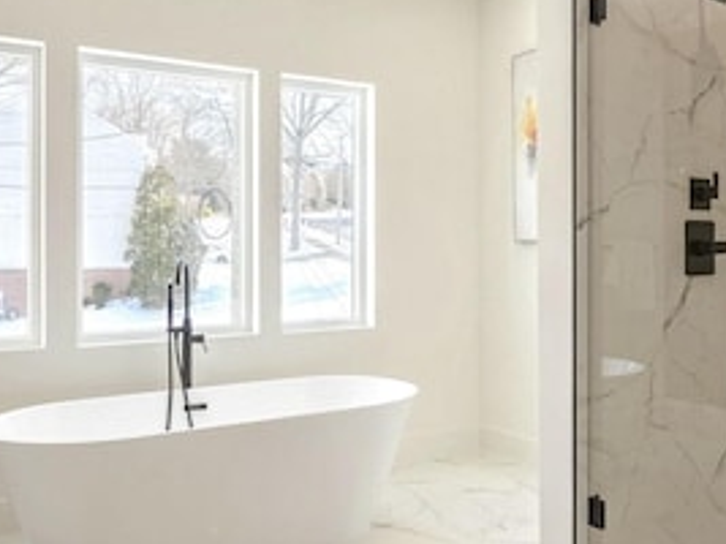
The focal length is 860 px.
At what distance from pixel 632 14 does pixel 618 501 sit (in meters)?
1.62

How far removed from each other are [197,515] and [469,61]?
116 inches

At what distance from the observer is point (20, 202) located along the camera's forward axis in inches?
151

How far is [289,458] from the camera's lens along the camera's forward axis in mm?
3318

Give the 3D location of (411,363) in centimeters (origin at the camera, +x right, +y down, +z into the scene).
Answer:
(28, 50, 478)

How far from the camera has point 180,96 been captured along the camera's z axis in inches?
167

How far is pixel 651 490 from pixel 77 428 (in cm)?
230

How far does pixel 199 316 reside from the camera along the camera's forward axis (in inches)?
168

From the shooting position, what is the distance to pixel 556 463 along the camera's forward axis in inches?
114

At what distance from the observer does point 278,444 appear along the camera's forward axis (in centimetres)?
329

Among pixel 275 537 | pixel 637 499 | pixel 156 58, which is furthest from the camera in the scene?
pixel 156 58

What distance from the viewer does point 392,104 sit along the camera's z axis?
15.3ft

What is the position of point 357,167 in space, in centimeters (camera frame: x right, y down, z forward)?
(-2, -57, 470)

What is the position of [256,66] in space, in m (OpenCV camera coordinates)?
(-0.51, -1.02, 4.29)

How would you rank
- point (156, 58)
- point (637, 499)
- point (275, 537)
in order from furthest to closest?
point (156, 58)
point (275, 537)
point (637, 499)

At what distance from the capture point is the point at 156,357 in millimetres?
4079

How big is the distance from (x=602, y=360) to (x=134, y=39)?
8.38ft

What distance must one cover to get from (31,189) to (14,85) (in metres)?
0.45

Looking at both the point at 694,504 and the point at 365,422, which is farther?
the point at 365,422

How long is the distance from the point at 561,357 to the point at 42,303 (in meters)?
2.27

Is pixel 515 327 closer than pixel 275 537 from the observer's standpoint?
No

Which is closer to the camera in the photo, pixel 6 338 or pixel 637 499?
pixel 637 499

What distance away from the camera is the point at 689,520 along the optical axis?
287 cm
